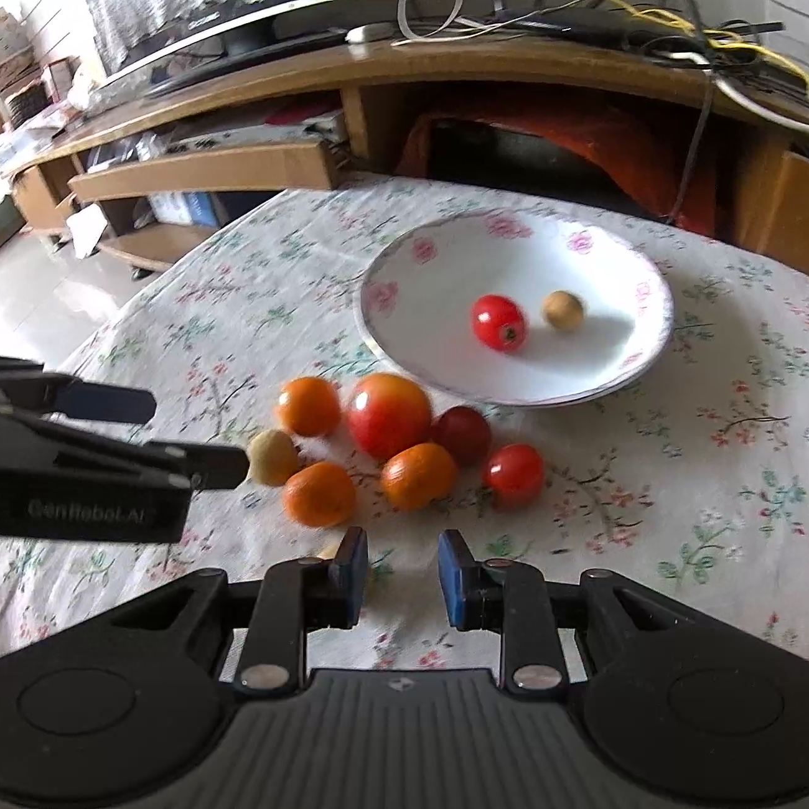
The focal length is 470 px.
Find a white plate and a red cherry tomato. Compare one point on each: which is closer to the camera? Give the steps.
White plate: at (419, 293), depth ~ 28.7 cm
Red cherry tomato: at (498, 321), depth ~ 23.5 cm
Depths: 23.5 < 28.7
Answer: red cherry tomato
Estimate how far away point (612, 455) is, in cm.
21.2
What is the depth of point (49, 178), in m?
0.869
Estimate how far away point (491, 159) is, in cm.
44.2
